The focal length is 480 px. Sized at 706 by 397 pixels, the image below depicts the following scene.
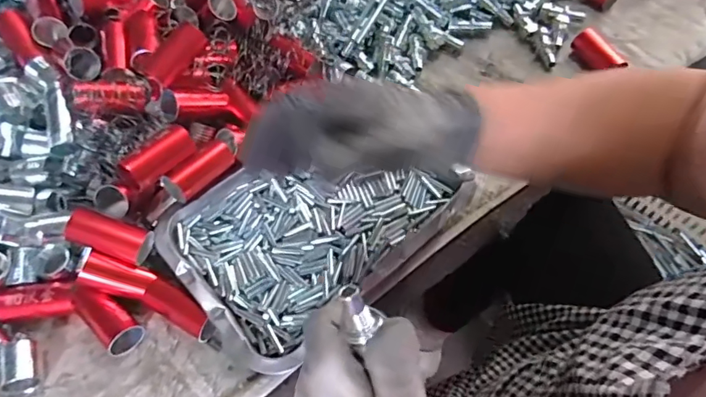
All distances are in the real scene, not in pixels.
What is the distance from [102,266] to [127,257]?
21mm

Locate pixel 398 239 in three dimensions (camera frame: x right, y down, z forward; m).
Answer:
(0.041, 0.037, 0.434)

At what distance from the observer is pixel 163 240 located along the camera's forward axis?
1.345ft

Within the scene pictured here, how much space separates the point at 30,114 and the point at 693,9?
0.77 m

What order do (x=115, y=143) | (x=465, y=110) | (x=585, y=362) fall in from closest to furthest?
(x=585, y=362)
(x=465, y=110)
(x=115, y=143)

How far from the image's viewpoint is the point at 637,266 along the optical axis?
0.76 meters

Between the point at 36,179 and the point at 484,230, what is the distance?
41.3cm

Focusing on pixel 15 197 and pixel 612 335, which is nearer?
pixel 612 335

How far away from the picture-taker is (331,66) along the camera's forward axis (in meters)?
0.51

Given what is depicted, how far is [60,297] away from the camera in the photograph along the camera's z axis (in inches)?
15.48

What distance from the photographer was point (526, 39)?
0.59 metres

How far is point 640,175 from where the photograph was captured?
35.7cm

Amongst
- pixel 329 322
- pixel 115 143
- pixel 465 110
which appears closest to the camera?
pixel 329 322

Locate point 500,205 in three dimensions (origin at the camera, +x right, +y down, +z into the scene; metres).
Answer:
(0.140, 0.007, 0.461)

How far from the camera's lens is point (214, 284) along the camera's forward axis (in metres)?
0.40

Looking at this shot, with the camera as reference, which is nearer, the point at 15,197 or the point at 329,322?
the point at 329,322

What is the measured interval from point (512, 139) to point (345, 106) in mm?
126

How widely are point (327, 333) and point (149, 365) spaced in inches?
8.40

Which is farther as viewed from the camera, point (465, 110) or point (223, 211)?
point (223, 211)

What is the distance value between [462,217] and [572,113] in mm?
147

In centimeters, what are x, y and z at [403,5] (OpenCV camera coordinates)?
(6.1, -23.4, 59.3)

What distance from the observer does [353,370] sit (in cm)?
24.2

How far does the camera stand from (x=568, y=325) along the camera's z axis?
1.794 feet
